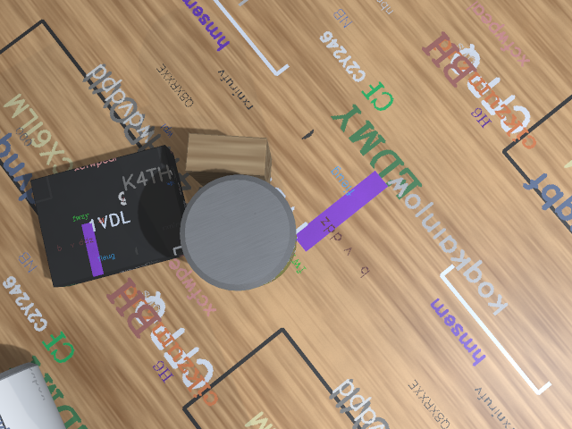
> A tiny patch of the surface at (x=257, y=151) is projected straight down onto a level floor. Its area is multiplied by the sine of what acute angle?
about 90 deg
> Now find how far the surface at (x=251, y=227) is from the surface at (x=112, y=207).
about 5.6 inches
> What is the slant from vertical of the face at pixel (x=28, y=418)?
about 35 deg
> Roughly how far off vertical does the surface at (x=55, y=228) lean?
about 90 deg
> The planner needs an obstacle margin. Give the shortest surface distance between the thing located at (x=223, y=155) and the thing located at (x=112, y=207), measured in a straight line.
about 0.7 inches
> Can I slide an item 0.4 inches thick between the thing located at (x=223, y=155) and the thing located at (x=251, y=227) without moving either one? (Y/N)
N
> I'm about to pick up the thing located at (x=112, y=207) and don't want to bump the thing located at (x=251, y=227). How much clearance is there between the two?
about 0.3 inches
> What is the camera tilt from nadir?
about 6 deg
